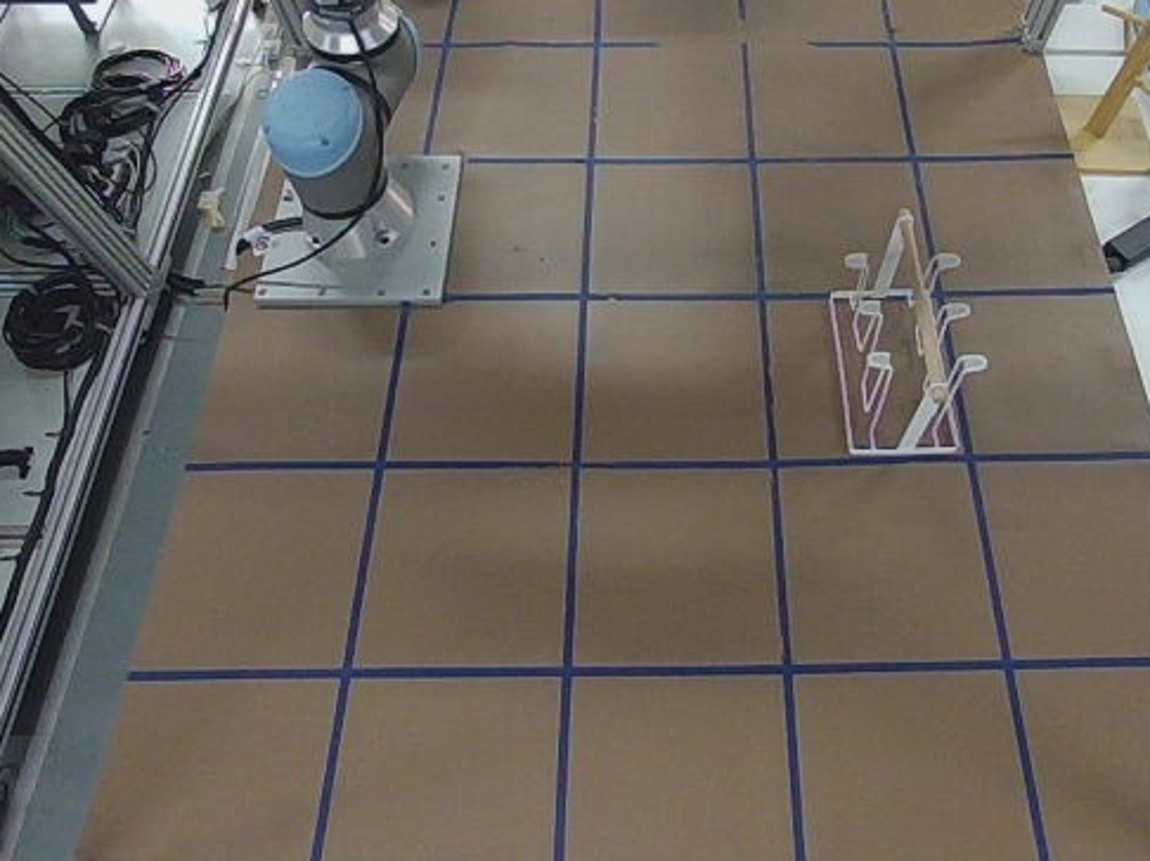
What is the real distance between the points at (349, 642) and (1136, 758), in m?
0.840
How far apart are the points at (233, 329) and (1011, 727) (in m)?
1.051
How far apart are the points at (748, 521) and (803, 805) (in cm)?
29.7
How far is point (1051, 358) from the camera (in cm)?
112.5
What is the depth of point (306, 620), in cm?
97.2
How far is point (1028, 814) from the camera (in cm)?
87.2
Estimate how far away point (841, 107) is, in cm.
135.0
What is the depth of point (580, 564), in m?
1.002
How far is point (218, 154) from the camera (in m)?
2.318
